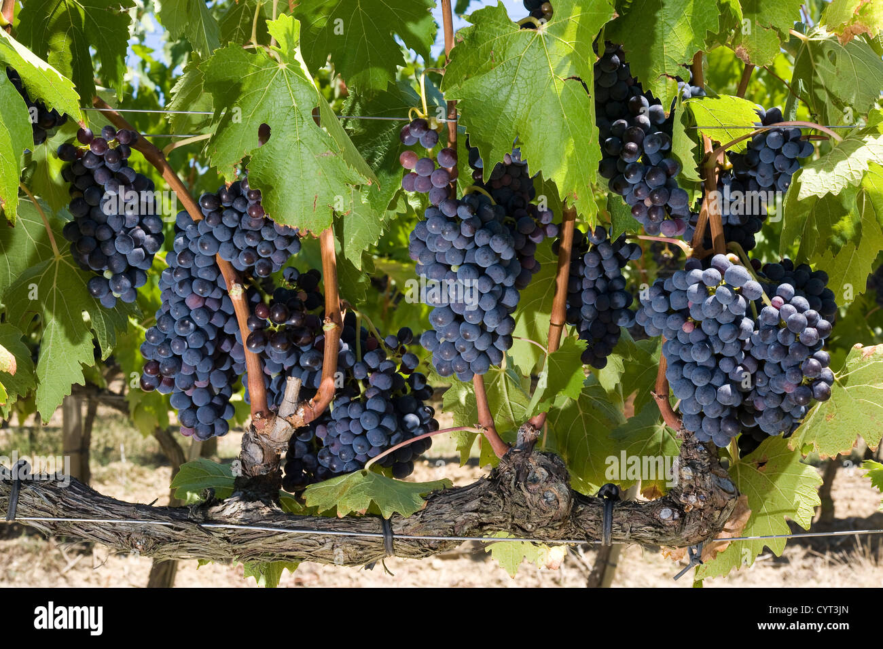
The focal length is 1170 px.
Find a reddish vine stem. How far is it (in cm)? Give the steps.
Position in the image: (221, 264)
Endpoints: (100, 97), (264, 423)
Span in the image = √((264 − 100)² + (423 − 97)²) = 365 px
Real span ≈ 28.5 cm
Depth = focal length × real span / span in the image = 1170 × 28.5 / 365 = 91.4 cm
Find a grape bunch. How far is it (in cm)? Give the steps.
Position in the image: (194, 337)
Endpoints: (185, 212), (200, 438)
Span in the image = √((200 − 185)² + (438 − 212)²) = 226 px
Real span ≈ 18.2 cm
Depth = focal length × real span / span in the image = 1170 × 18.2 / 226 = 94.2 cm
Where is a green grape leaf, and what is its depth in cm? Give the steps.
Position in the image: (295, 136)
Endpoints: (235, 46), (330, 224)
Span in the image = √((330 − 235)² + (224 − 46)²) = 202 px
Real span ≈ 14.2 cm
Depth = focal length × real span / span in the image = 1170 × 14.2 / 202 = 82.2 cm
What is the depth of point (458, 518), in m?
0.909
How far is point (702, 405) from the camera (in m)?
0.859
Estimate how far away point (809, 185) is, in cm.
82.6
